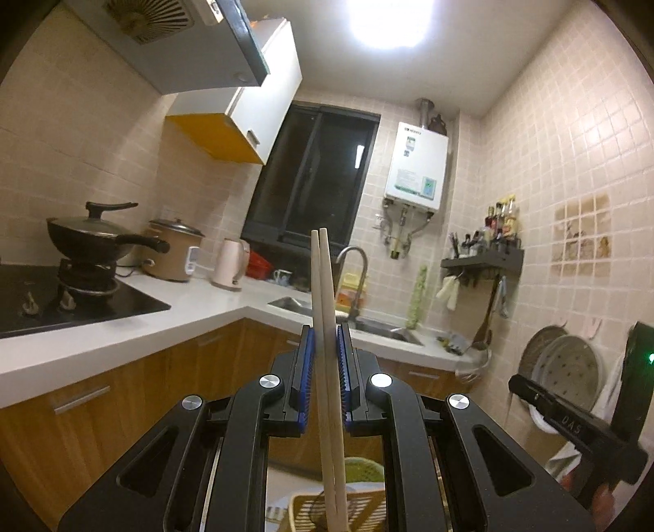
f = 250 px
nearer of the surface at (396, 209) and the surface at (285, 348) - The surface at (285, 348).
nearer of the surface at (366, 240) and the surface at (233, 246) - The surface at (233, 246).
nearer of the surface at (278, 123) and the surface at (321, 181) - The surface at (278, 123).
Distance (the surface at (233, 246), the surface at (285, 348)) - 0.53 metres.
the surface at (382, 88) observed depth - 1.41 metres.
real distance the surface at (396, 209) to the surface at (278, 123) - 0.87 metres.
line length the surface at (366, 240) to the surface at (382, 88) - 1.12 metres.
